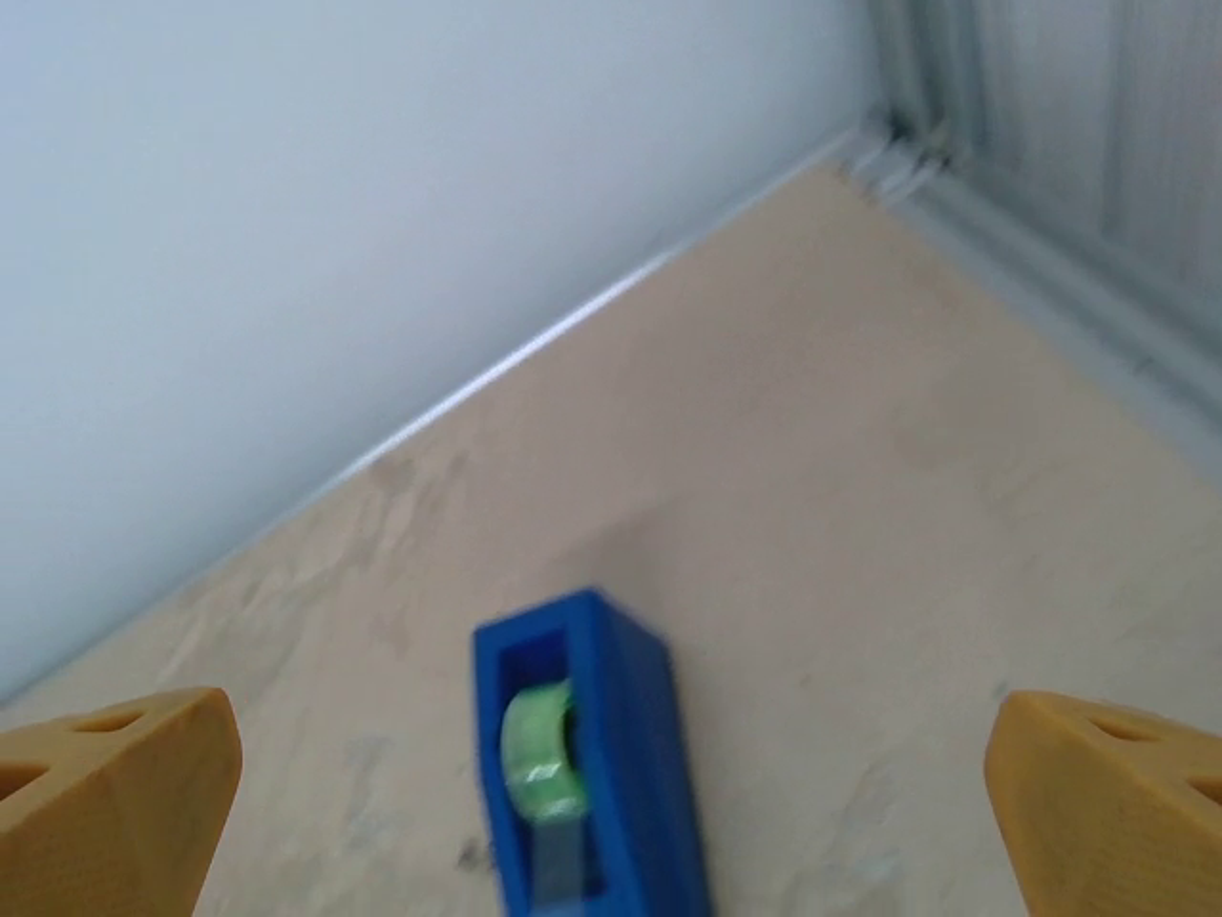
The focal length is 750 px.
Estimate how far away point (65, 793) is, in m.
0.07
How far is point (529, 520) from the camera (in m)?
0.41
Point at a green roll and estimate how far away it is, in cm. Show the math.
Location: (545, 784)
Edges: (530, 687), (550, 822)
Apparent span = sqrt((550 - 530)**2 + (822 - 687)**2) = 136 px
Physical span ~ 4.3 cm
Distance = focal length * physical span / apparent span = 750 * 4.3 / 136 = 23.7 cm
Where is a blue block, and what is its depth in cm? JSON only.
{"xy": [634, 851], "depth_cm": 23.9}
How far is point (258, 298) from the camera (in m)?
0.47
